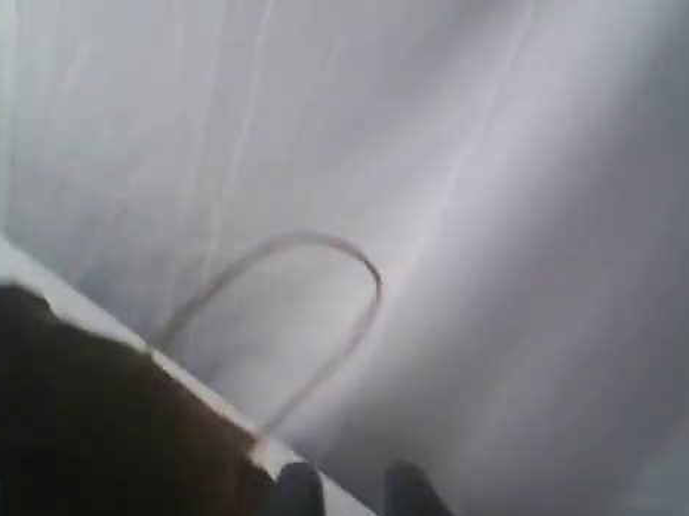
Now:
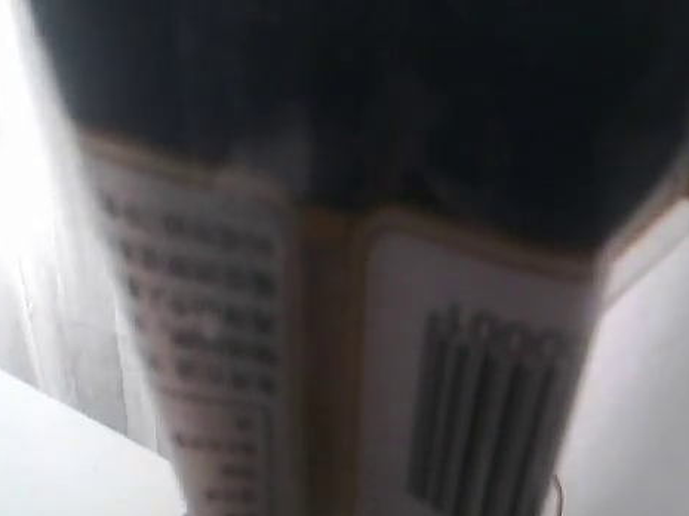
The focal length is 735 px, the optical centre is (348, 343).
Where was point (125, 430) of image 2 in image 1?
out of view
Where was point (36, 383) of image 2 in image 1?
out of view
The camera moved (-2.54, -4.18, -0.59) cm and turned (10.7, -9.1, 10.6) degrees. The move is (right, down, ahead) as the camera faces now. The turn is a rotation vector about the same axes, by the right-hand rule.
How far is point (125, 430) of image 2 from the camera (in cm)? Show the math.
In image 1: out of view, so can't triangulate
Estimated depth ≈ 109.1 cm
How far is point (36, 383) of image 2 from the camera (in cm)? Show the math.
In image 1: out of view, so can't triangulate
Estimated depth ≈ 120.0 cm
